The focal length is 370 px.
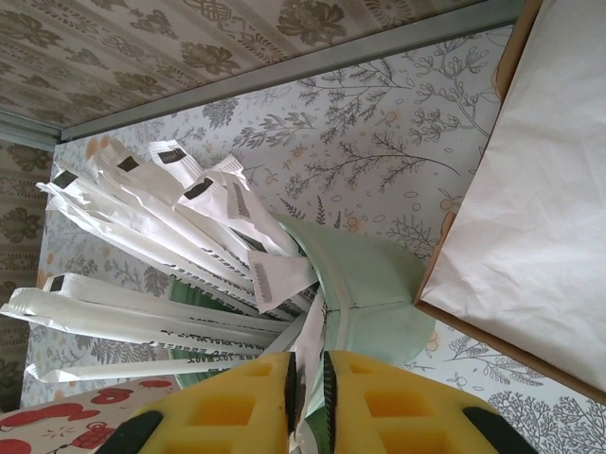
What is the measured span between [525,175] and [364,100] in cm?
16.1

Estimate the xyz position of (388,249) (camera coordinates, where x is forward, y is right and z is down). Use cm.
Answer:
(24.4, 5.5, 1.5)

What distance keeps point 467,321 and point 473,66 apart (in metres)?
0.190

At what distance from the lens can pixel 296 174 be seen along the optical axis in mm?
360

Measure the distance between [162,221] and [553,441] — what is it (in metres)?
0.261

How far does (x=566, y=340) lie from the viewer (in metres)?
0.191

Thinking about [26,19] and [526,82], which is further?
[26,19]

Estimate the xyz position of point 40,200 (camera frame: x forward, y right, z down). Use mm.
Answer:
(733, -532, -52)

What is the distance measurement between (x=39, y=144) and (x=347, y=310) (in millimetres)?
805

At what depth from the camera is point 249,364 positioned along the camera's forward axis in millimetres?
82

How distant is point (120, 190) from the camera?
132 millimetres

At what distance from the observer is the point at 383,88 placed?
0.317 metres

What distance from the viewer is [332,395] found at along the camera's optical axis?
7.8 centimetres

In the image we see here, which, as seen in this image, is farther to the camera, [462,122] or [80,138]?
[80,138]

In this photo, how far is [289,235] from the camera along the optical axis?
14.5cm

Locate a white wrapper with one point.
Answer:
(313, 333)

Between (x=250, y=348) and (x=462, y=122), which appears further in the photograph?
(x=462, y=122)

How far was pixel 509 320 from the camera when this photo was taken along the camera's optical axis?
206mm
